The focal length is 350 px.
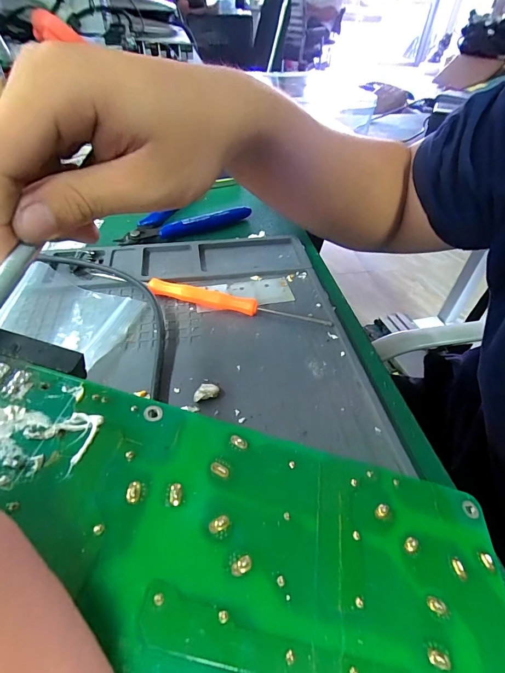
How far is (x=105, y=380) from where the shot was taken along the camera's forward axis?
189mm

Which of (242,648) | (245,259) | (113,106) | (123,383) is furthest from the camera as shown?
(245,259)

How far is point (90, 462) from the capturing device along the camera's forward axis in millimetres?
103

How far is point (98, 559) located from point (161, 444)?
34 millimetres

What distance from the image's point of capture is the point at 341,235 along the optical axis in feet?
1.012

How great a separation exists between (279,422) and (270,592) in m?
0.091

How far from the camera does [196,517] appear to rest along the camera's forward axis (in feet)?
0.326

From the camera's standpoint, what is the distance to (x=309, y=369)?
0.205 m

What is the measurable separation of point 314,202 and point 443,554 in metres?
0.226

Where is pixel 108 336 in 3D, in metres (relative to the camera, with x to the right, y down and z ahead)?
(-0.089, 0.000, 0.215)

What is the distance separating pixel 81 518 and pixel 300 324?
0.165 m

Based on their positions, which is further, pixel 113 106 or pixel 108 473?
pixel 113 106

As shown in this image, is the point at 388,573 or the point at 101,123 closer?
the point at 388,573

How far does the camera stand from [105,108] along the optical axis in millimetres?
127

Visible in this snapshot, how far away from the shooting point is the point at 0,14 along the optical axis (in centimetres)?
156.1

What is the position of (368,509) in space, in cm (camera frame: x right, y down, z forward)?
(3.8, 5.6, 11.4)

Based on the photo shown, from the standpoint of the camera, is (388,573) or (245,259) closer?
(388,573)

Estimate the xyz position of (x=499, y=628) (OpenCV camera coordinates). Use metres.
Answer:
(0.070, 0.083, 0.098)

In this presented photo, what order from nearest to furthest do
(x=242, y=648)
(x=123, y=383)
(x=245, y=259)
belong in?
(x=242, y=648)
(x=123, y=383)
(x=245, y=259)

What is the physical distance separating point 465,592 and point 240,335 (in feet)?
0.521

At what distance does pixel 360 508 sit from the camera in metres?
0.114

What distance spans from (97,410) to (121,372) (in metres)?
0.086

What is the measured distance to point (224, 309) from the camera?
0.237 meters
